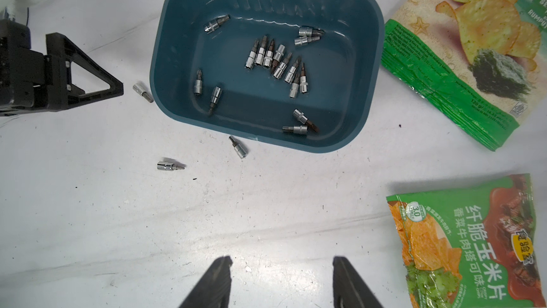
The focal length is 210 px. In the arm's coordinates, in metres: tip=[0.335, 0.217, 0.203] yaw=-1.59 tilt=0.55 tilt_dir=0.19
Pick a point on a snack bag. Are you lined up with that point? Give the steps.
Snack bag: at (465, 232)
Spot straight below the gripper: (301, 200)
Offset right in the image ≈ 0.181 m
Offset up in the image ≈ -0.024 m
Image right, in the arm's axes = (cos(yaw), sin(yaw)) = (cos(-1.59), sin(-1.59)) = (-0.019, -1.000)
Image up, in the arm's axes = (-sin(yaw), cos(yaw)) = (1.000, -0.019)
Move = offset right × image right + offset up × image up = 0.181 × (-0.019, -1.000) + (-0.024) × (1.000, -0.019) = (-0.027, -0.181) m
New position = tip + move = (0.335, 0.217) + (-0.027, -0.181) = (0.308, 0.036) m
Distance to move = √((-0.027)² + (-0.181)²) = 0.183 m
Lined up (within 0.02 m)? 0.183 ≥ 0.02, so no
